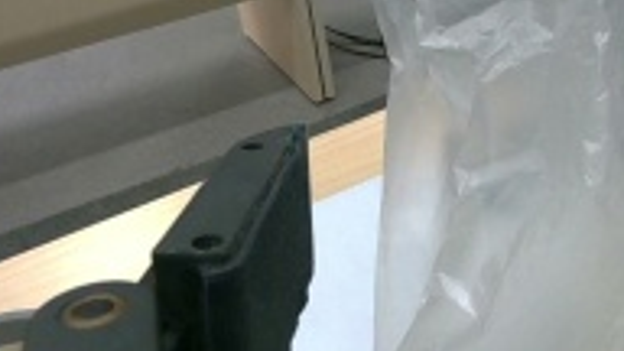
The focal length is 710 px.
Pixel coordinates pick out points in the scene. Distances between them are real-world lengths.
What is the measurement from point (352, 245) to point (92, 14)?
1.319 meters

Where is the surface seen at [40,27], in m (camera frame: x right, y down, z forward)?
(-0.548, -0.307, 1.533)

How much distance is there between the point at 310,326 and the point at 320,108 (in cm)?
160.5

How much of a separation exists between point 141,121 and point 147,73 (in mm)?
305

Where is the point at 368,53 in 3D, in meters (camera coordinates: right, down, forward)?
(0.177, -0.373, 2.136)

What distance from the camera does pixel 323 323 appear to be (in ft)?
1.167

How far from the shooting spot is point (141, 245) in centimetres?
45.7

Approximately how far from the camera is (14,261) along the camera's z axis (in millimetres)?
475

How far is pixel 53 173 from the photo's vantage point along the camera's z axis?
6.138 ft

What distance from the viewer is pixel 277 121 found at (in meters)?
1.926

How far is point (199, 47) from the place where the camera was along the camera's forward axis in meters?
2.380

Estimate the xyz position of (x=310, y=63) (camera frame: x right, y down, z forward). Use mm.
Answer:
(1, -301, 1896)

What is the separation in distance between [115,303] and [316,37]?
5.878 feet

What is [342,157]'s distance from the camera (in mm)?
495

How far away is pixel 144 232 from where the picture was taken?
468 mm

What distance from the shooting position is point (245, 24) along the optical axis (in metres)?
2.301
